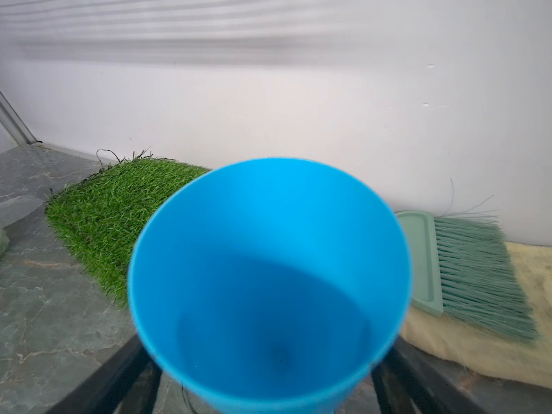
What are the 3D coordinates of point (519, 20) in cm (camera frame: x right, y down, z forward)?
(17.1, -12.2, 16.9)

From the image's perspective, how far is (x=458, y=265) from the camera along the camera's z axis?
0.780 ft

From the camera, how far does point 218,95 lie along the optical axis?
0.957 ft

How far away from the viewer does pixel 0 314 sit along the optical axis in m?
0.235

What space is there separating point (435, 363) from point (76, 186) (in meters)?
0.426

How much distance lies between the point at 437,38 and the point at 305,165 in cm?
19.1

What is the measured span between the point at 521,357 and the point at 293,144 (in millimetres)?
257

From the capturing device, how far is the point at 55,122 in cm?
47.3

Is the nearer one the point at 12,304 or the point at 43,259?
the point at 12,304

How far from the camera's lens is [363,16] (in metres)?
0.198

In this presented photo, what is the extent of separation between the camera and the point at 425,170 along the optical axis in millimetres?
248

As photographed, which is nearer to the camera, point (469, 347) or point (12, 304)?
point (469, 347)

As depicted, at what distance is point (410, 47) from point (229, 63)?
182 millimetres

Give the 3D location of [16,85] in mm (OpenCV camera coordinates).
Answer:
(-552, -239, 457)

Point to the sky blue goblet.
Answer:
(267, 287)

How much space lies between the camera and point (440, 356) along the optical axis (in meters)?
0.187

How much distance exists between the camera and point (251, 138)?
30.7 cm

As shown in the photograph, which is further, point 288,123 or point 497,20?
point 288,123
